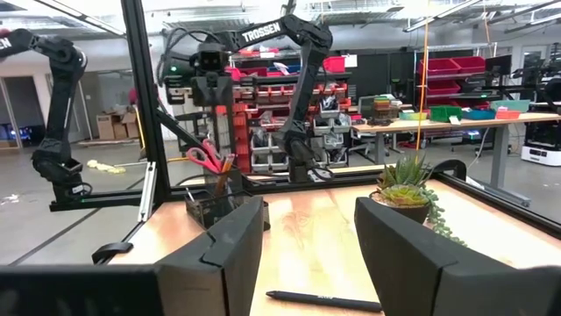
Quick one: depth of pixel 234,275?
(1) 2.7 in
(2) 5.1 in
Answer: 1
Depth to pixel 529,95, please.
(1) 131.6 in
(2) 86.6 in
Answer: 1
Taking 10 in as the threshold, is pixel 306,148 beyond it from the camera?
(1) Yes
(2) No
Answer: 1
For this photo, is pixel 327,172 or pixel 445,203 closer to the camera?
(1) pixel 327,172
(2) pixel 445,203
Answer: 2
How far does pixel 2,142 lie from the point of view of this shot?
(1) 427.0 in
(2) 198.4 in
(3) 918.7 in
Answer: 2
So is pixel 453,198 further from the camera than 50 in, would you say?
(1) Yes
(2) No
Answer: 2
